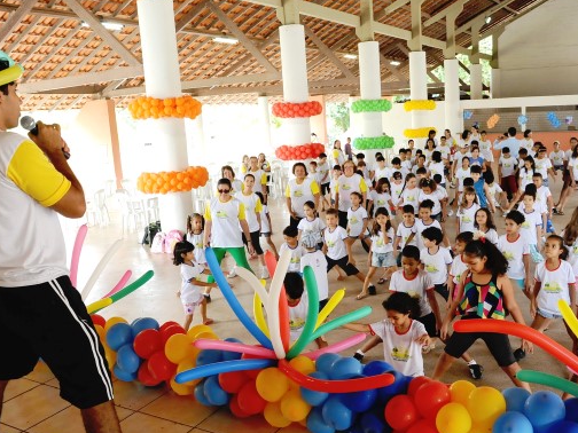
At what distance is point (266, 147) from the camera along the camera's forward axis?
67.7ft

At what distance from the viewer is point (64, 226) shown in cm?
1115

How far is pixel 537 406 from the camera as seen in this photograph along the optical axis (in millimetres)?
2219

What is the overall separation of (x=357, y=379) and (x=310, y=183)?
5.10 metres

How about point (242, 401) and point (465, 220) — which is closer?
point (242, 401)

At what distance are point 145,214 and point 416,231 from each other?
5.85 metres

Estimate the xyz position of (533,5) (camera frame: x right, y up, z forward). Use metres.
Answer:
(8.90, 7.70, 20.39)

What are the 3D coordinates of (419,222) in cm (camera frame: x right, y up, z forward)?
(124, -6, 539)

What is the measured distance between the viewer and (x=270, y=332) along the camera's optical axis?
2827 millimetres

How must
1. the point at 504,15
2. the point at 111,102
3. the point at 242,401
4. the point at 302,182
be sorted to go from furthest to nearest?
the point at 504,15 → the point at 111,102 → the point at 302,182 → the point at 242,401

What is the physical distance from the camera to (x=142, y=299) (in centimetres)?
608

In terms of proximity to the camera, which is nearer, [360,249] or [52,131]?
[52,131]

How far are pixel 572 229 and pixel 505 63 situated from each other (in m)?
18.1

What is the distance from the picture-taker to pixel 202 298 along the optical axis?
491 cm

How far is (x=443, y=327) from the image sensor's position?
371cm

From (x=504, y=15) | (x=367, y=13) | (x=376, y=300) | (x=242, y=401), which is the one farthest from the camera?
(x=504, y=15)

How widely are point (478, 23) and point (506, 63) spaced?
2.15 metres

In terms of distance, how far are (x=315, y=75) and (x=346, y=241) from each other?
15.3 metres

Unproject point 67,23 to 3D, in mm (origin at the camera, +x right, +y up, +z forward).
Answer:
(-4166, 3642, 11200)

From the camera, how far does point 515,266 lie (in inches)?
175

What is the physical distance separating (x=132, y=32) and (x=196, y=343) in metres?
10.9

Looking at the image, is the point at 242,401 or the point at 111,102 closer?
the point at 242,401

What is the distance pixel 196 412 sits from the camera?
3.13m
